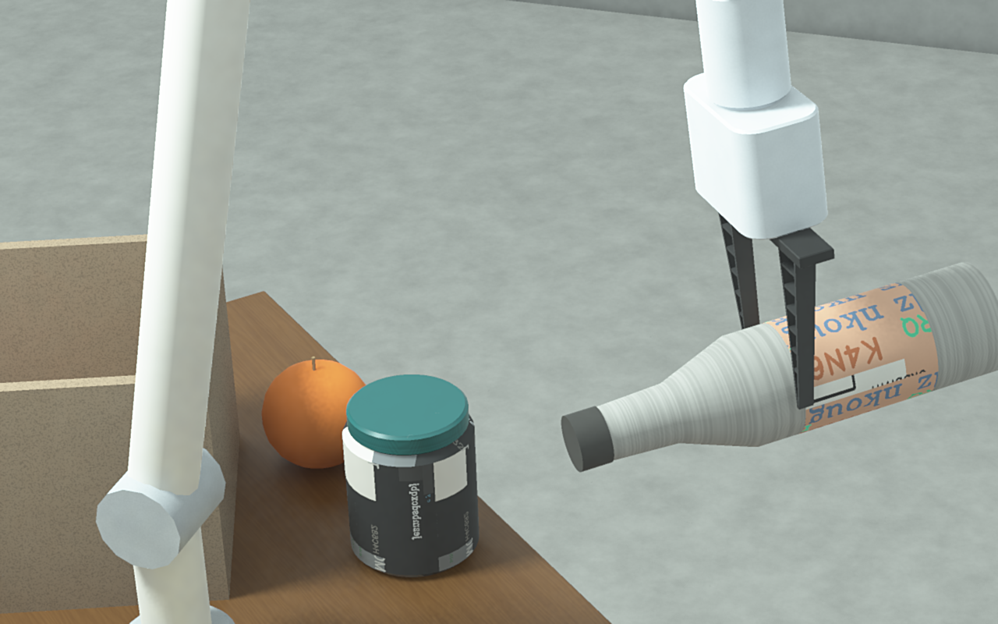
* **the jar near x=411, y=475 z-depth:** 151 centimeters
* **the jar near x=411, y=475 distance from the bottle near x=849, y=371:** 41 centimeters
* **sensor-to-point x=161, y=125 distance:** 125 centimeters
